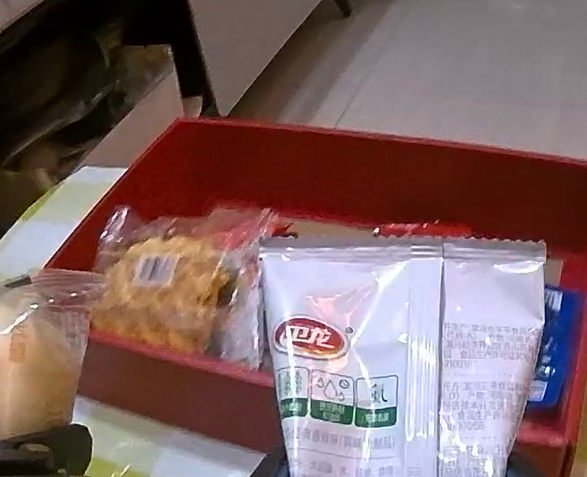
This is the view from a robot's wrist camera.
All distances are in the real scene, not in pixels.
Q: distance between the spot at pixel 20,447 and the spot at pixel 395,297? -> 11.4cm
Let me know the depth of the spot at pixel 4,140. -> 70.9cm
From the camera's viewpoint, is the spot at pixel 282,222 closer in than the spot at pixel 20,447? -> no
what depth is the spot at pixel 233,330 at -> 33.8cm
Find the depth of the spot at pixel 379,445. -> 12.7cm
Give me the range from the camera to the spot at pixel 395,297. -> 14.1cm
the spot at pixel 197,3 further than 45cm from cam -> yes
